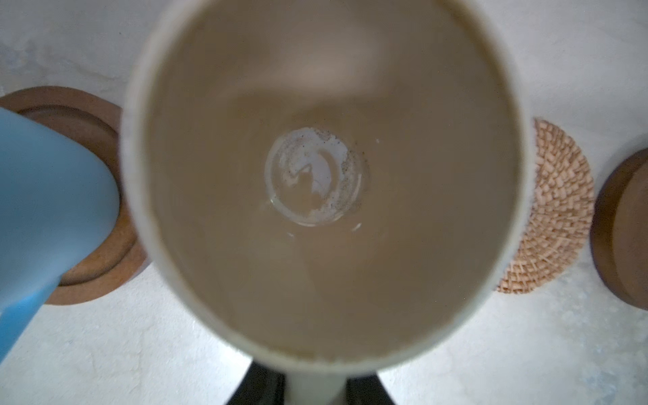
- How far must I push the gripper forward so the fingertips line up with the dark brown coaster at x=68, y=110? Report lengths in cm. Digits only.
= 6.7
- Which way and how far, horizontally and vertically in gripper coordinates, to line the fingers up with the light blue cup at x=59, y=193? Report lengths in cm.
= 9.5 to the left, 5.0 up
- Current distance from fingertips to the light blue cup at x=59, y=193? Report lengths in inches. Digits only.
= 4.3
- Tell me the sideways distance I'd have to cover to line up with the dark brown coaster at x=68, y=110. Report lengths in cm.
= 12.7 to the left
